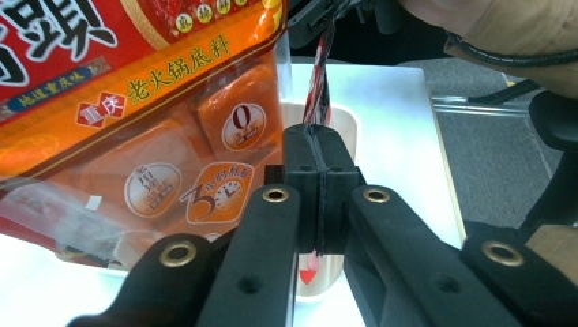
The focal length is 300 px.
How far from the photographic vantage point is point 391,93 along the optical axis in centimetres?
37.1

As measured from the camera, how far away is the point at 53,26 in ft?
0.38

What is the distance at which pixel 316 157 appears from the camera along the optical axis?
0.337 feet

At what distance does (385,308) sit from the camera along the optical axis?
0.203 ft

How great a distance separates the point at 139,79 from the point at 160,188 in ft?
0.21

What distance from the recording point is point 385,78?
0.39 metres

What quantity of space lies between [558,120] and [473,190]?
760 mm

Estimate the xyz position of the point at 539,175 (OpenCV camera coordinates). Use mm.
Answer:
(870, 39, 1019)

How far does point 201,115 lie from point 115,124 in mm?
45

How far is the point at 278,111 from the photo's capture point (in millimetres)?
218

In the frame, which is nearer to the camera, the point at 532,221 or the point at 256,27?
the point at 256,27

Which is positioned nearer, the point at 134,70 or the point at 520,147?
the point at 134,70

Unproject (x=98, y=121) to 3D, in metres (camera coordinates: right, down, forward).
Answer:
(-0.090, -0.020, 0.140)

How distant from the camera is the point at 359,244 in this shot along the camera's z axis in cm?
7.8

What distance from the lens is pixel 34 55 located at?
11.6cm

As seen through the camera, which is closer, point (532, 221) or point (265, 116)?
point (265, 116)

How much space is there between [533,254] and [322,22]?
0.22 m

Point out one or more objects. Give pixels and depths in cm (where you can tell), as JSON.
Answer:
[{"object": "box", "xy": [344, 128]}, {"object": "orange packet", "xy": [135, 102], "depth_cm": 14.6}]
